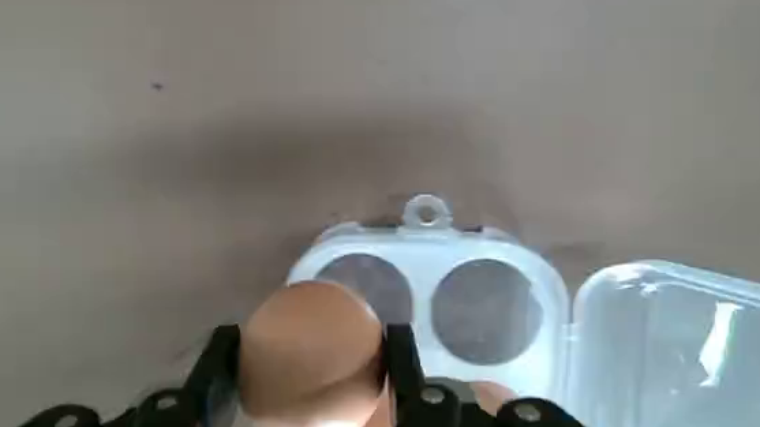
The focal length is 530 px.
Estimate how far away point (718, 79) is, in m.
0.202
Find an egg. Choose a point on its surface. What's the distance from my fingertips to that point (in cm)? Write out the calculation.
Where the fingertips would meet: pixel (316, 345), depth ≈ 15.6 cm
Egg: pixel (311, 362), depth ≈ 13.1 cm
Forward = object depth - fingertip depth = 13.1 - 15.6 = -2.5 cm
Right of the fingertips ≈ 0.0 cm
Down from the fingertips ≈ -0.5 cm
Total distance = √(forward² + right² + down²) = √((-2.5)² + 0.0² + (-0.5)²) = 2.5 cm
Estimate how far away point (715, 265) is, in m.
0.211
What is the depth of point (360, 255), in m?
0.193
